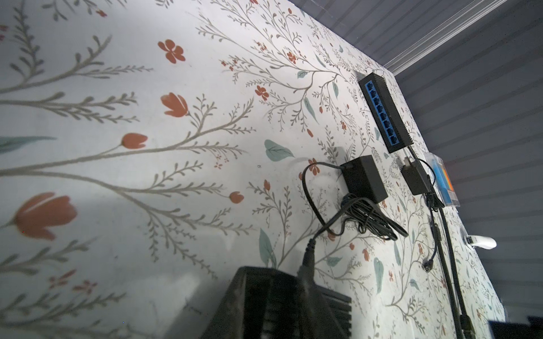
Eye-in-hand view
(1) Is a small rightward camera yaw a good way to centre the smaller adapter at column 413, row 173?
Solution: yes
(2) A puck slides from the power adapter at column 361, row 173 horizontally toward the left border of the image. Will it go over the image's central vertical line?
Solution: yes
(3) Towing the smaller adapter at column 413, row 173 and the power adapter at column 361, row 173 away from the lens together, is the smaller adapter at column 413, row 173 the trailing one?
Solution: no
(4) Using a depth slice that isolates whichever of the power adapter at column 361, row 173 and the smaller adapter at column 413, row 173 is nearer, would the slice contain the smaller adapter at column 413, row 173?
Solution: no
